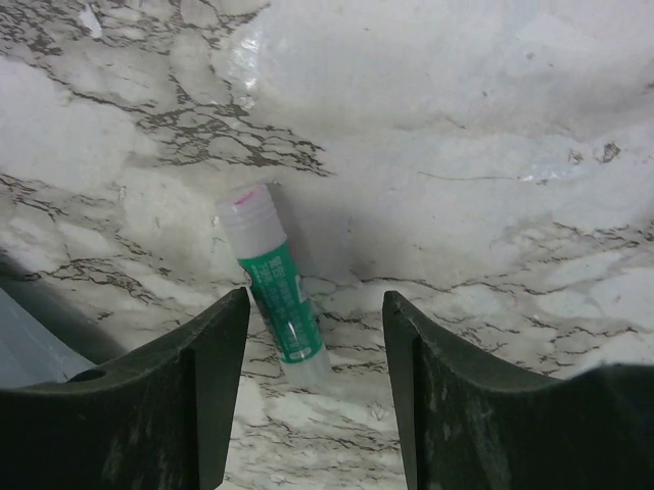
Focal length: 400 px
> Would you say the glue stick located at (x=277, y=291) sits under 11 centimeters away from the camera?
A) Yes
B) No
B)
> Length of the straight line joining the glue stick located at (x=277, y=291) and the surface at (x=362, y=336)?
A) 5 centimeters
B) 9 centimeters
A)
> How far does the camera sit from the surface at (x=437, y=153)?
A) 15 centimeters
B) 4 centimeters
C) 8 centimeters
A)
> Checking: how far is the surface at (x=83, y=264) from my camera right now?
A) 16 centimeters
B) 8 centimeters
A)
> I'd like the distance from the camera to the surface at (x=346, y=307).
A) 17 centimeters
B) 67 centimeters
C) 34 centimeters
A)
